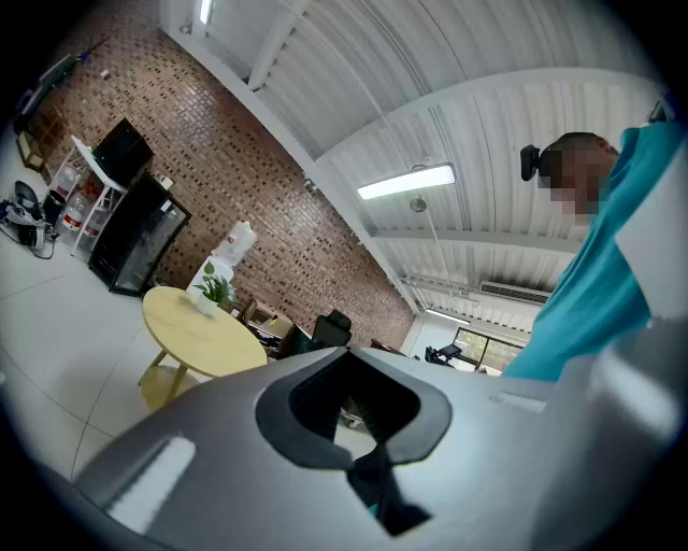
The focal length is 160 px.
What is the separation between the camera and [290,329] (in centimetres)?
244.4

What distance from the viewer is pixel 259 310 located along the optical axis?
210.5 centimetres
